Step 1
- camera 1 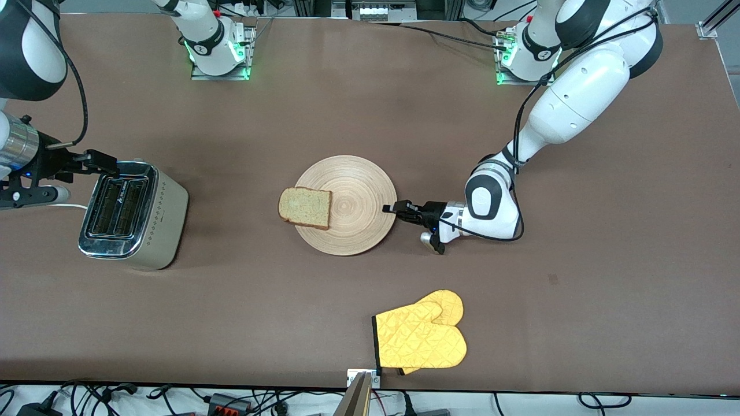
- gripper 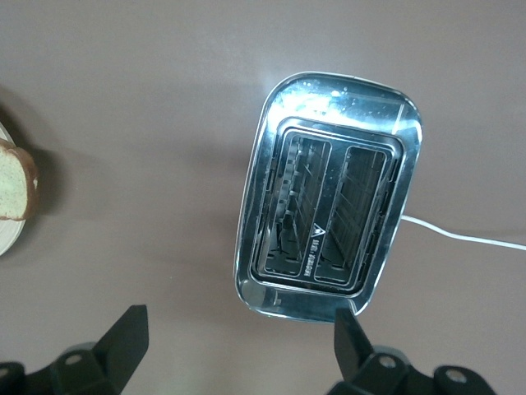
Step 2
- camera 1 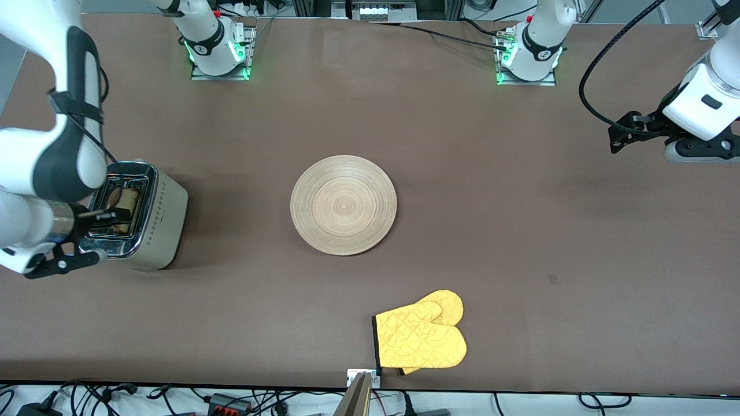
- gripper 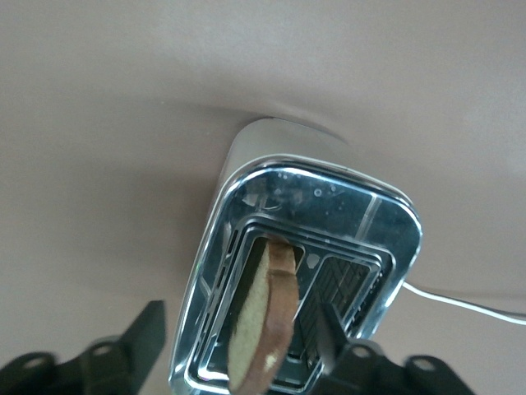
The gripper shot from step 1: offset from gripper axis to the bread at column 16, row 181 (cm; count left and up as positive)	32.2, 5.2
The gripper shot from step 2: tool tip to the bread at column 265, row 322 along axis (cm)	1.1
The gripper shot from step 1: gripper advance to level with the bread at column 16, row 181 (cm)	27.1
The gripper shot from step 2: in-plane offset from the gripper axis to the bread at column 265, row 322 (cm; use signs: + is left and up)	-1.1, -1.0
